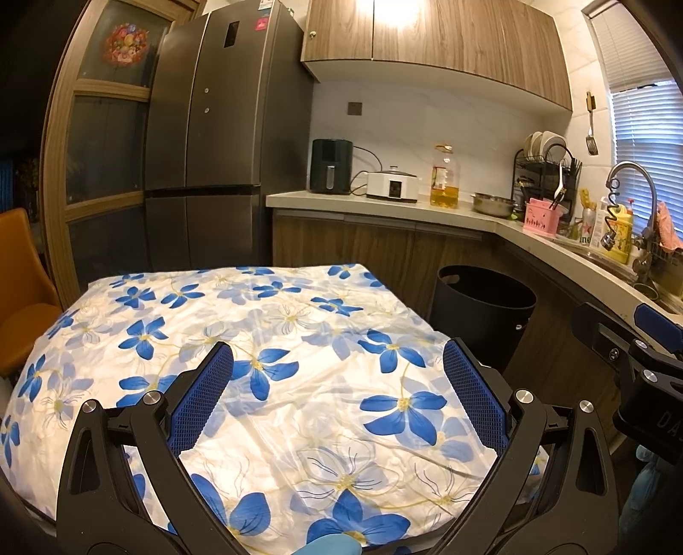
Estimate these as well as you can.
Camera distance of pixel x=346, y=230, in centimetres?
About 106.4 cm.
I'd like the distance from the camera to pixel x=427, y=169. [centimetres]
About 140.6 cm.
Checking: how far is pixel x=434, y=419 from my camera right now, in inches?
About 10.1 in.
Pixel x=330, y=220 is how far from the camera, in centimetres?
About 106.3 cm.
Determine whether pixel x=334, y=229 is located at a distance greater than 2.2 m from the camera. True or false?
False.
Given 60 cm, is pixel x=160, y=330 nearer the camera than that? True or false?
True.
